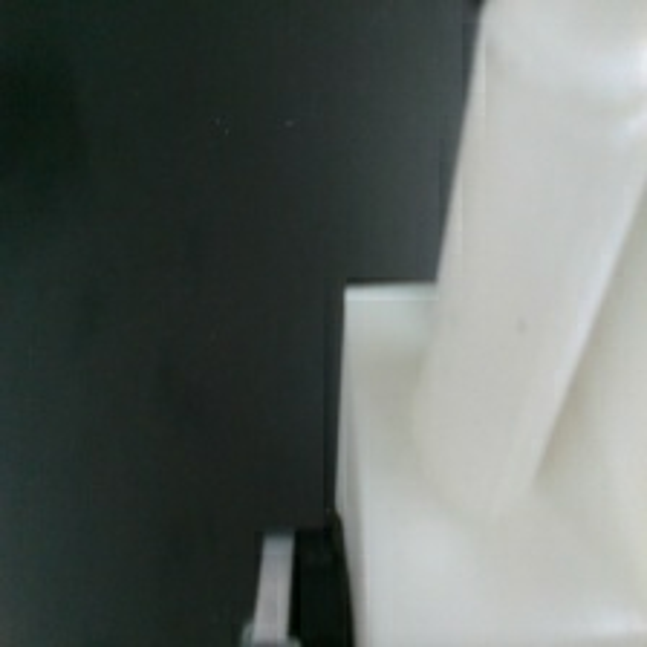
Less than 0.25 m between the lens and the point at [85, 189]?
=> Yes
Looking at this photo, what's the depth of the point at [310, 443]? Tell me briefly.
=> I'd estimate 0.166 m.
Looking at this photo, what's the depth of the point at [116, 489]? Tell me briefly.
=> Roughly 0.157 m.
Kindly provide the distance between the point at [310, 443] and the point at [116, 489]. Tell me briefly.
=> About 0.067 m, straight-line.
